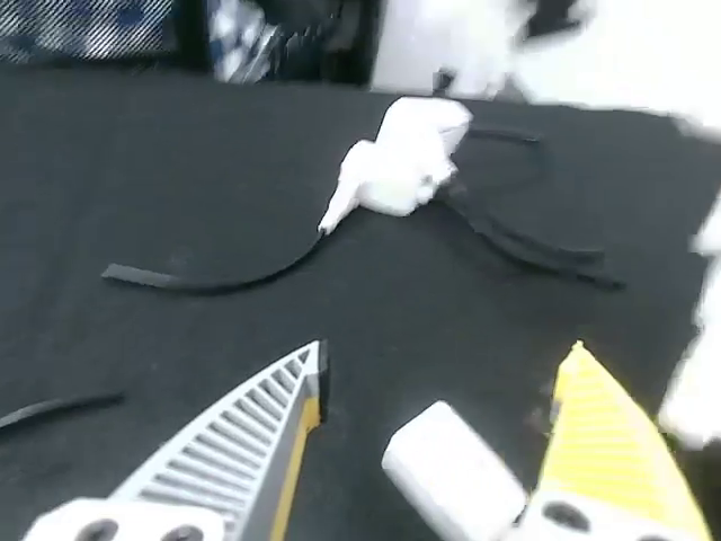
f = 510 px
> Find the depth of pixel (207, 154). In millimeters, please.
320
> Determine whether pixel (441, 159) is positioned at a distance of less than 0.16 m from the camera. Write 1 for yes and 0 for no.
0
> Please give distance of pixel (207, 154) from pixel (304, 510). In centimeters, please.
21.8
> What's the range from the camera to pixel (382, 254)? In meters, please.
0.283
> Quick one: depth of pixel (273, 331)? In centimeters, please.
24.0
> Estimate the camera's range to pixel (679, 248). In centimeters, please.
32.2
